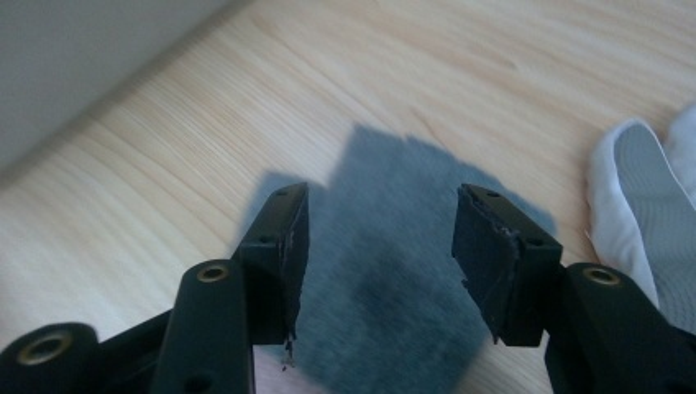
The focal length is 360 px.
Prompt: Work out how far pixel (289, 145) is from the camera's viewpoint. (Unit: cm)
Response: 17.2

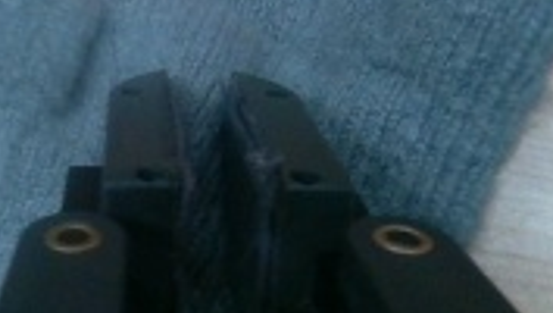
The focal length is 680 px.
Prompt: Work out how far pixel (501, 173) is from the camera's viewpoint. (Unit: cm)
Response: 11.6

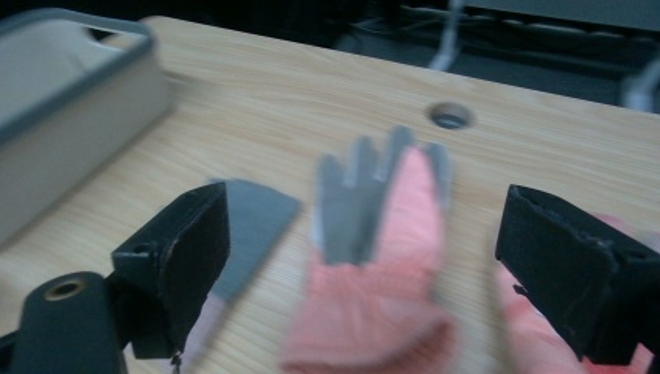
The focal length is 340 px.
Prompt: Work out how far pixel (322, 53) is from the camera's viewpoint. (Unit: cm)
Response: 47.8

